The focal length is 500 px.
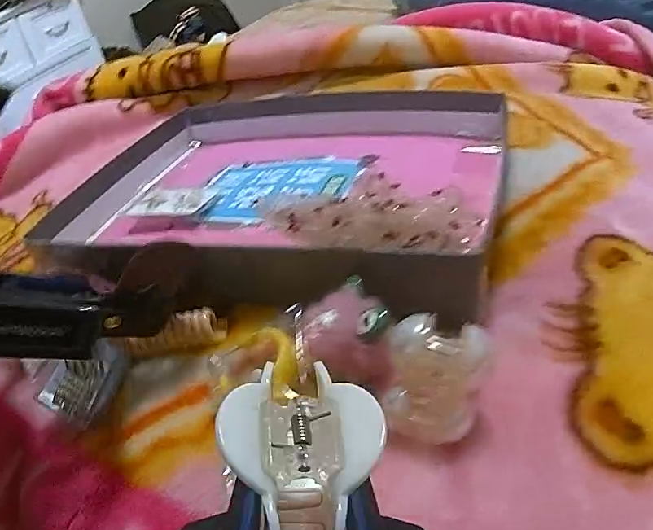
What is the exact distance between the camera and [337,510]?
0.100 meters

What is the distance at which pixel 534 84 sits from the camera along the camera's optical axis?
0.456m

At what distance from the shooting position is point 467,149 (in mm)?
369

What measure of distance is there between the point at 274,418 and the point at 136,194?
353mm

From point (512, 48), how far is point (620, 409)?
456mm

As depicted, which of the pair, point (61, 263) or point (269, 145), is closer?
point (61, 263)

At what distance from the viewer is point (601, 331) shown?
20.2cm

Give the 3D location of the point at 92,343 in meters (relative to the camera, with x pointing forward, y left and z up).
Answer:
(0.172, 0.088, -0.027)

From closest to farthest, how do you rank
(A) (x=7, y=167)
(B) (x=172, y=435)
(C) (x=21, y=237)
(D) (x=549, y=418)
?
(D) (x=549, y=418)
(B) (x=172, y=435)
(C) (x=21, y=237)
(A) (x=7, y=167)

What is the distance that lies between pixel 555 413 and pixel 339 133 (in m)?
0.319

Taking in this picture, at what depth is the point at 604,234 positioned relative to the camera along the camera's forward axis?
0.260 meters

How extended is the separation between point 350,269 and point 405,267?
0.082ft

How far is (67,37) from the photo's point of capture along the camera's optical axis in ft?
4.638

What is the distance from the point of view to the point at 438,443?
0.173 meters

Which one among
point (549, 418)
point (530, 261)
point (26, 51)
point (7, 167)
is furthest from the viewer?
point (26, 51)

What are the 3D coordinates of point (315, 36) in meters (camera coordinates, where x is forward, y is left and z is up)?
(0.545, 0.010, 0.271)

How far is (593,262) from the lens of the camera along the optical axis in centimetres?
24.2

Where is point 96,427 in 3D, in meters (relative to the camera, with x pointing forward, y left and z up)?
(0.215, 0.112, -0.076)

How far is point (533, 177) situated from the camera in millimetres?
322

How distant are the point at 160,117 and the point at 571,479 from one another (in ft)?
1.953

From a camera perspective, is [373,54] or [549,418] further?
[373,54]

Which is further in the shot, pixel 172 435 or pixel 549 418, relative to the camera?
pixel 172 435

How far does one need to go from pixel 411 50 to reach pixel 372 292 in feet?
1.308
